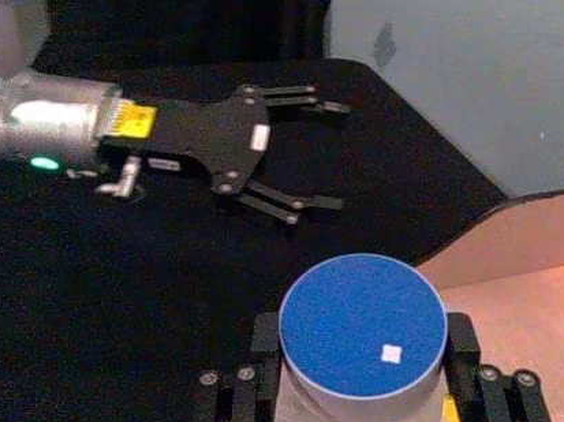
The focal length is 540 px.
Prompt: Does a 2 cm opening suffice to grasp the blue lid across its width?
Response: No

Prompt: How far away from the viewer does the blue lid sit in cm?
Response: 14.8

